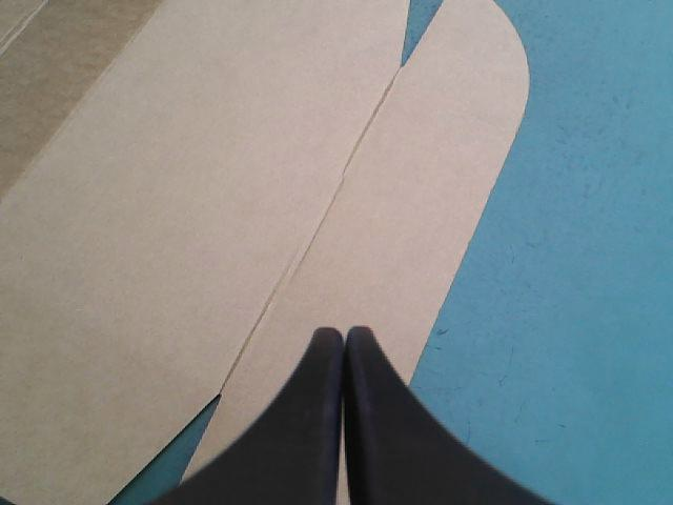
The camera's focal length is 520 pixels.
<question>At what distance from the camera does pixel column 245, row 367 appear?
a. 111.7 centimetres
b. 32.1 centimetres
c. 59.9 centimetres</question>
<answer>b</answer>
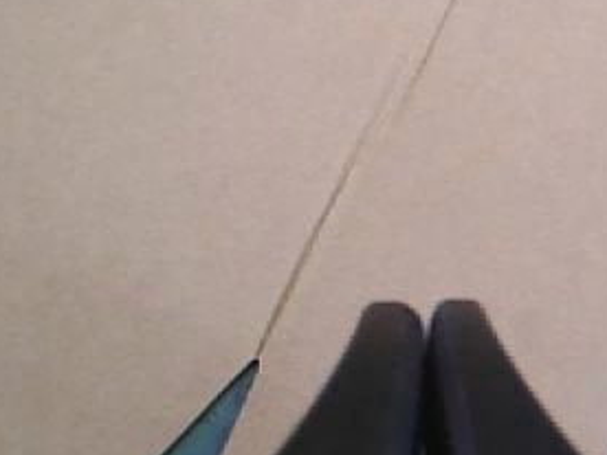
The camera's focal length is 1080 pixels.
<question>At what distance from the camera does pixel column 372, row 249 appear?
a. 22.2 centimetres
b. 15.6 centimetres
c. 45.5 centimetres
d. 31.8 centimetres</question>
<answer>d</answer>
